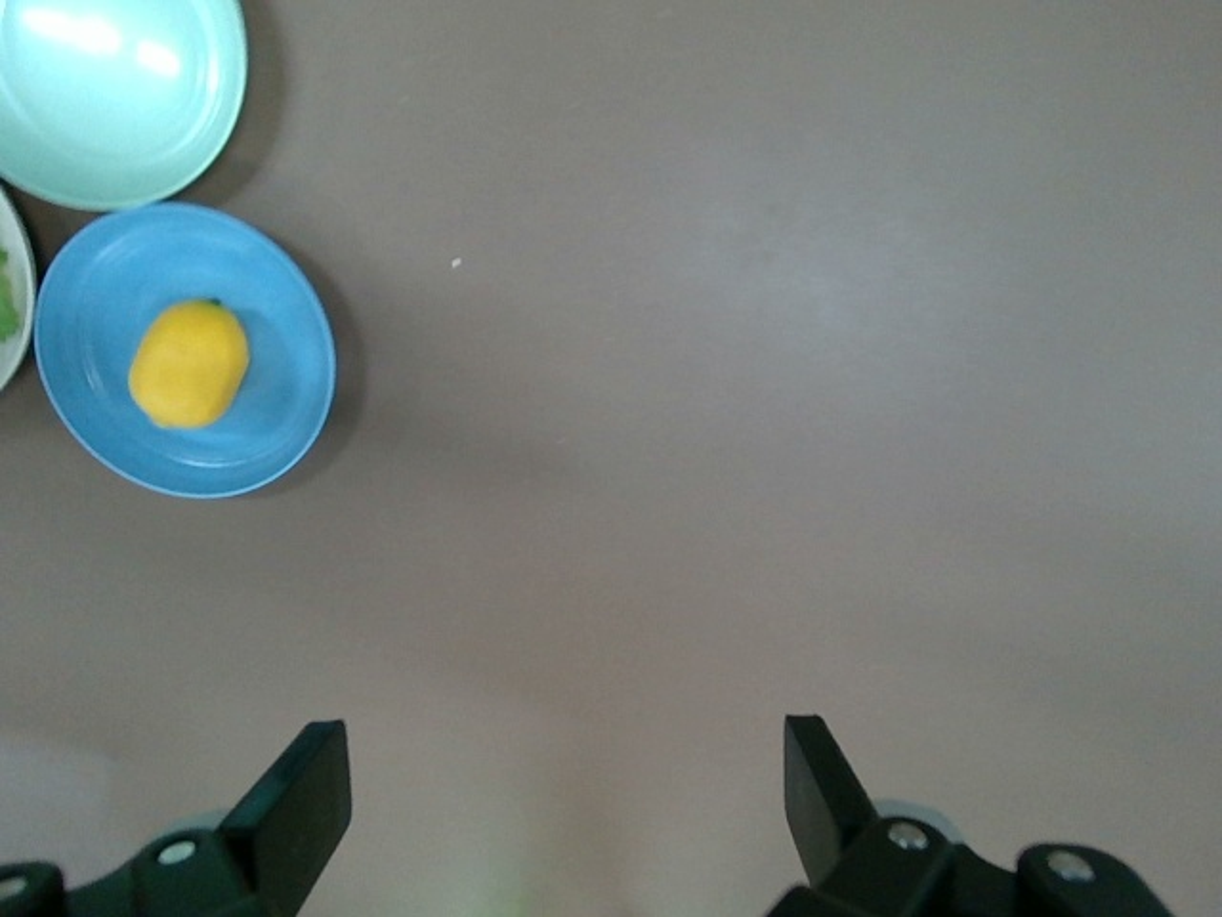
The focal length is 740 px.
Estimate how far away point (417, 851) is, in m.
0.633
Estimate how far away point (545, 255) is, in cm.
50.9
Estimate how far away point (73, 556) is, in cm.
55.6
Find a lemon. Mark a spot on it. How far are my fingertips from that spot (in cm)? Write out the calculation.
Where the fingertips would meet: at (567, 730), depth ≈ 16.4 cm
Lemon: at (189, 365), depth ≈ 46.4 cm
Ahead = object depth - fingertip depth = 46.4 - 16.4 = 30.0 cm
Right of the fingertips ≈ -25.9 cm
Down from the fingertips ≈ -12.0 cm
Straight-line distance = √(ahead² + right² + down²) = √(30.0² + (-25.9)² + (-12.0)²) = 41.4 cm
